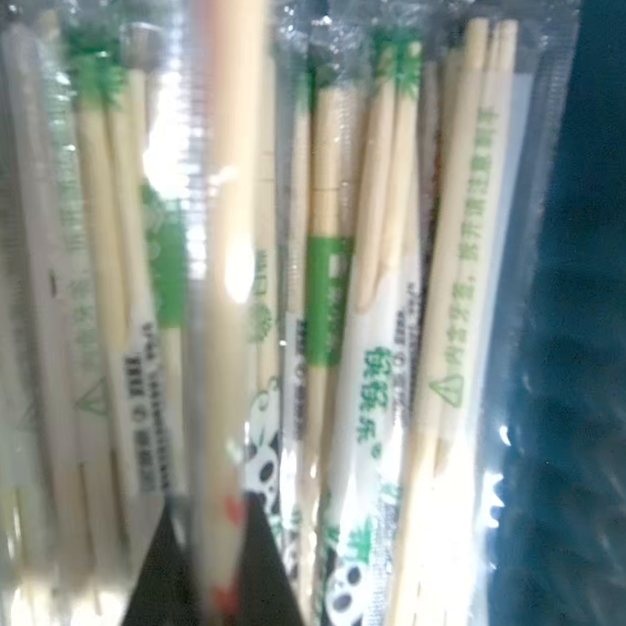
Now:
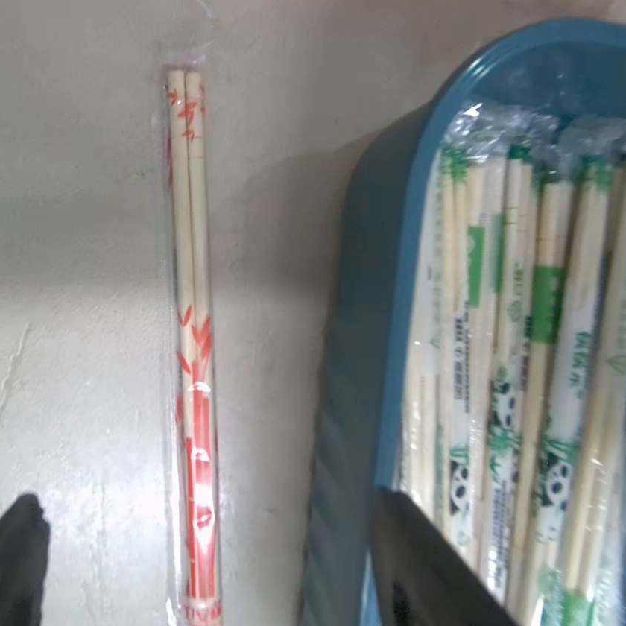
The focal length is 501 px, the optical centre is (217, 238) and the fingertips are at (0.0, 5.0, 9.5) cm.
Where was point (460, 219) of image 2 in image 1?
[122, 173]
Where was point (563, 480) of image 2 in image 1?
[353, 588]
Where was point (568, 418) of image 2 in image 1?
[356, 492]
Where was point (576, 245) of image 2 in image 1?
[366, 196]
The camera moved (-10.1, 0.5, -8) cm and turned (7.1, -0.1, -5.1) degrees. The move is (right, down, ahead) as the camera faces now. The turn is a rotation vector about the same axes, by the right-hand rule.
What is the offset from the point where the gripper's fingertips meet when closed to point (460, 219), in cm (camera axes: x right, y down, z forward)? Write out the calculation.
In image 1: (122, 173)
Lens distortion: small
With the camera's turn undone = (122, 173) rotated by (-7.1, 0.1, 5.1) degrees = (127, 227)
Shift in x = 127 − 460 = -333 px
Pixels from centre = 127 − 217 = -90 px
Depth = (focal length × move right − pixels from centre × move ahead) / shift = (501 × (-10.1) − (-90) × (-8)) / (-333) = (-5060.1 − 720) / (-333) = -5780.1 / (-333) = 17.4 cm
Right of the camera = (x − centre x) × depth / focal length = (460 − 217) × 17.4 / 501 = 8.4 cm
Down from the camera = (y − centre y) × depth / focal length = (219 − 238) × 17.4 / 501 = -0.7 cm
Offset = (right, down, depth) − fingertips = (8.4, -0.7, 17.4) − (0.0, 5.0, 9.5) = (8.4, -5.7, 7.9) cm
Would the fingertips close on that exact spot? no
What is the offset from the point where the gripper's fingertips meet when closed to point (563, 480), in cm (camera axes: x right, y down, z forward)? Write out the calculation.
In image 1: (353, 588)
Lens distortion: small
With the camera's turn undone = (353, 588) rotated by (-7.1, 0.1, 5.1) degrees = (330, 702)
Shift in x = 330 − 563 = -233 px
Pixels from centre = 330 − 217 = 113 px
Depth = (focal length × move right − pixels from centre × move ahead) / shift = (501 × (-10.1) − 113 × (-8)) / (-233) = (-5060.1 − (-904)) / (-233) = -4156.1 / (-233) = 17.8 cm
Right of the camera ≈ 12.4 cm
Down from the camera ≈ 8.1 cm
Offset = (right, down, depth) − fingertips = (12.4, 8.1, 17.8) − (0.0, 5.0, 9.5) = (12.4, 3.1, 8.3) cm
Would the fingertips close on that exact spot? no
